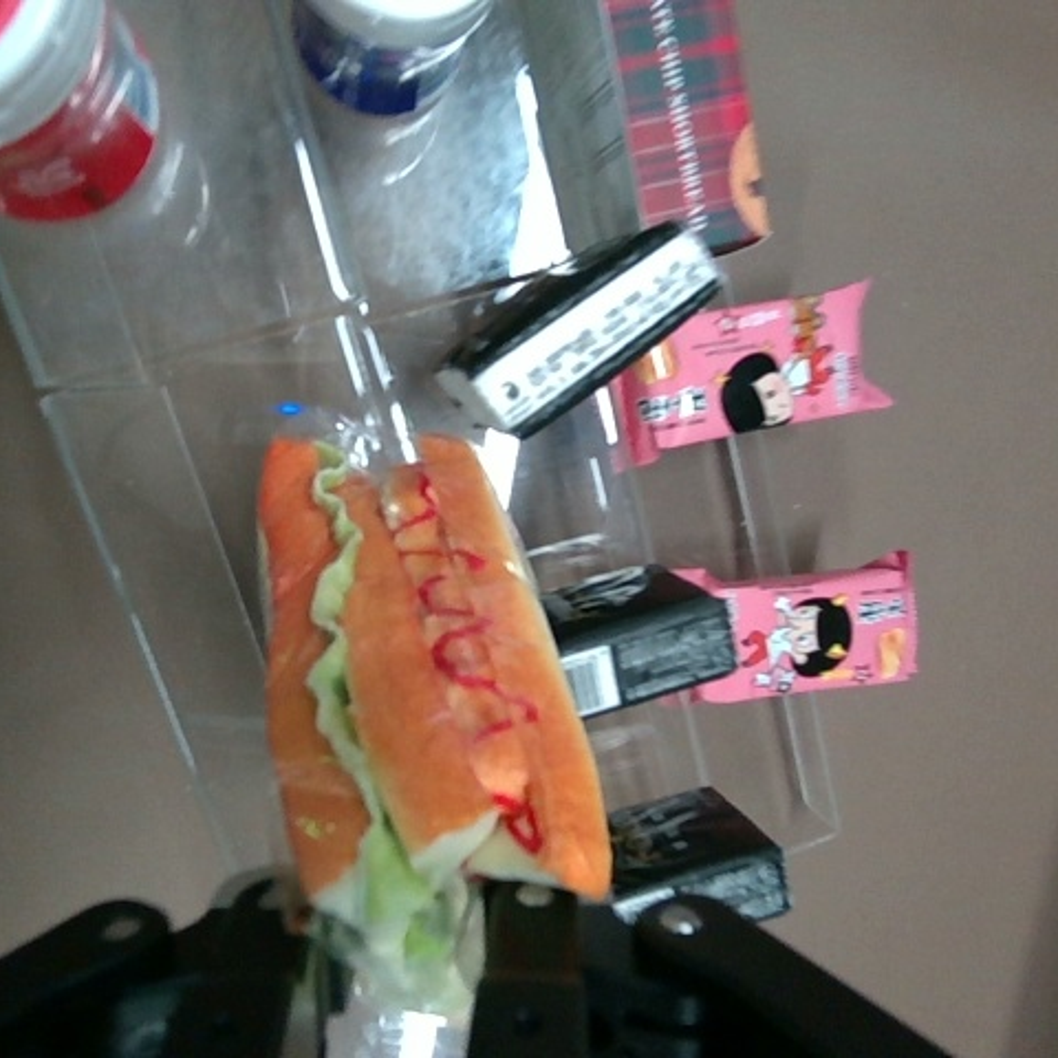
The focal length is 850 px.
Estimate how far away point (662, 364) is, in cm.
31.6
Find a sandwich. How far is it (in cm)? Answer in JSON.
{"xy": [428, 748], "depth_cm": 11.5}
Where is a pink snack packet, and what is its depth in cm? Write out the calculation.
Pixel: (743, 369)
Edges: (615, 403), (857, 344)
Apparent span = sqrt((857 - 615)**2 + (403 - 344)**2) = 249 px
Physical span ~ 9.7 cm
Depth = focal length * physical span / apparent span = 850 * 9.7 / 249 = 33.1 cm
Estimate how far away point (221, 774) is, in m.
0.230
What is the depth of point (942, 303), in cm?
41.0
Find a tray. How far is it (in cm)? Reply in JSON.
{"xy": [303, 254], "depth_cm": 21.0}
